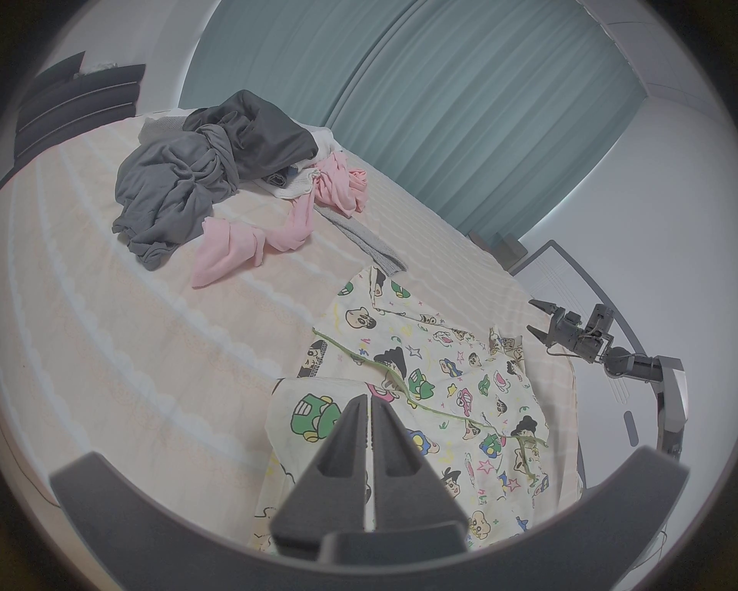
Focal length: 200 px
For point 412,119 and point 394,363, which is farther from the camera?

Point 412,119

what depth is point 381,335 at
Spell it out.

Two hundred fifty-nine millimetres

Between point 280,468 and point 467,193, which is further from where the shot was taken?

Point 467,193

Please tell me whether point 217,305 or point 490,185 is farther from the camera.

Point 490,185

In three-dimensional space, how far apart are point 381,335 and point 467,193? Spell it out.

One thousand four hundred seventy-nine millimetres

